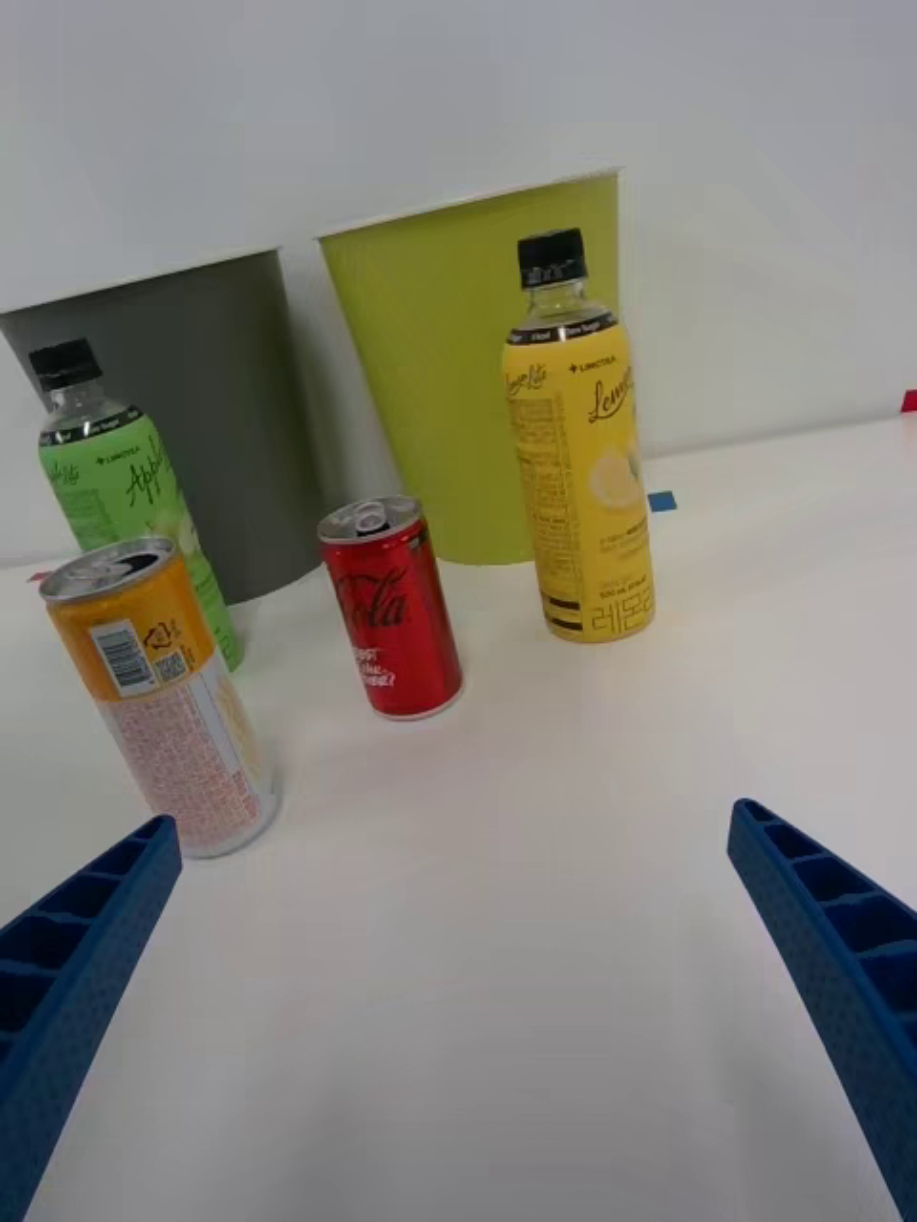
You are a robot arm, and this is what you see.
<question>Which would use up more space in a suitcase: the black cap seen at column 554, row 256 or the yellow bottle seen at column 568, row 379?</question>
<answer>The yellow bottle</answer>
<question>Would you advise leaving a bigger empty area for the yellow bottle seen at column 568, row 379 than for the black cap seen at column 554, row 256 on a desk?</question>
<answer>Yes</answer>
